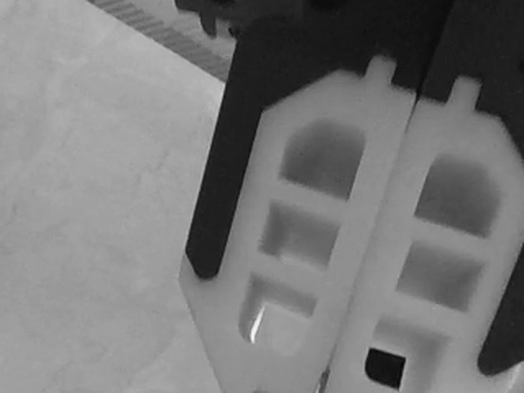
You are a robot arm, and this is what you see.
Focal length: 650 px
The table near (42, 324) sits 389 mm from the camera.
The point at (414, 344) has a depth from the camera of 95 mm.
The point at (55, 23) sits 623 mm from the camera.
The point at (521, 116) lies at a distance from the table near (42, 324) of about 357 mm.
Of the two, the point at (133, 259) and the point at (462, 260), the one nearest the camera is the point at (462, 260).
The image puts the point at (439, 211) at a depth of 100 mm.
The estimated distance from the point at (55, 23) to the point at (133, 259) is 280 mm.
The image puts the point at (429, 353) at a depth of 95 mm.
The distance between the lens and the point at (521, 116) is 89 mm.
